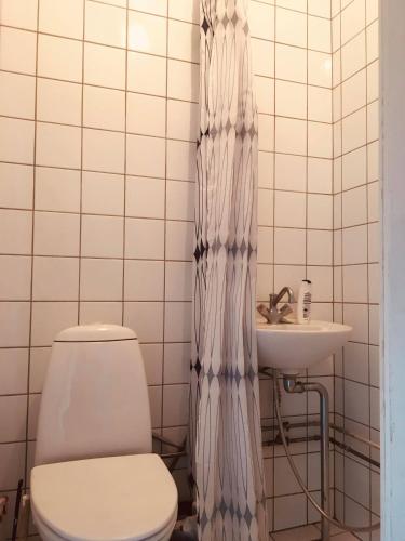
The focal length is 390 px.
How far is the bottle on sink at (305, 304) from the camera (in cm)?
157.9
